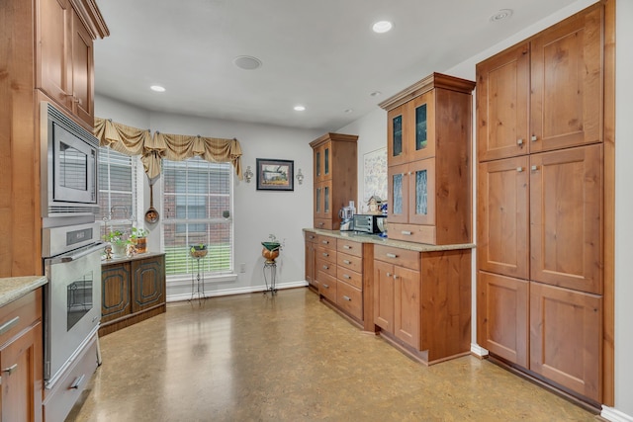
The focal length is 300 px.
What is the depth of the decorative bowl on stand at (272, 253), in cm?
450.0
